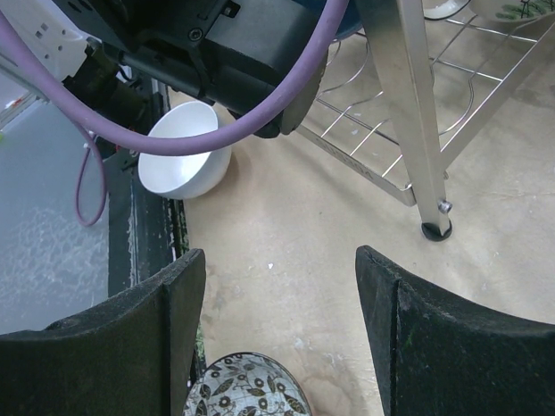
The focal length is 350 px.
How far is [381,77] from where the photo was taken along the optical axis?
0.143 metres

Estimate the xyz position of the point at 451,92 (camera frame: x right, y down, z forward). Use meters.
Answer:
(0.167, -0.111, 0.333)

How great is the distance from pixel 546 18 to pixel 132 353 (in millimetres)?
407

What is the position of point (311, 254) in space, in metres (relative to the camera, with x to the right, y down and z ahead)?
(0.033, 0.045, 0.338)

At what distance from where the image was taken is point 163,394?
0.096 meters

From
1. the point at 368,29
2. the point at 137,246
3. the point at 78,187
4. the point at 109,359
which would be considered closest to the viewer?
the point at 109,359

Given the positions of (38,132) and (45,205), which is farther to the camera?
(38,132)

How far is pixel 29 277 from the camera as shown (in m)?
0.552

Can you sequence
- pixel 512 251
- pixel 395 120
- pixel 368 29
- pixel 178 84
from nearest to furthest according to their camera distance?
pixel 368 29 → pixel 395 120 → pixel 178 84 → pixel 512 251

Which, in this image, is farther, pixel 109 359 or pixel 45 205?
pixel 45 205

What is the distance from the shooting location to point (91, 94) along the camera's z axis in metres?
0.467

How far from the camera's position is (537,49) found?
0.238 metres

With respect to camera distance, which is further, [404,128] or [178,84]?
[178,84]

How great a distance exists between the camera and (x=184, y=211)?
449 millimetres

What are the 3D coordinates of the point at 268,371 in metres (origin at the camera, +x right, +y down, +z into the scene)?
(-0.008, 0.135, 0.285)

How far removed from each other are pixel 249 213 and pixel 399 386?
0.311 m

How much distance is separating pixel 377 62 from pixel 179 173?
0.343m

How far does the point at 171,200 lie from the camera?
18.43 inches

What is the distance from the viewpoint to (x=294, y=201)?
0.373 meters

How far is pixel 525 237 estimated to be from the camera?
0.849 feet

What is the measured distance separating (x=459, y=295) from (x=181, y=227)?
317 millimetres

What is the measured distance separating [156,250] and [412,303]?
40.0 cm

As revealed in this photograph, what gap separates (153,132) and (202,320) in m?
0.235
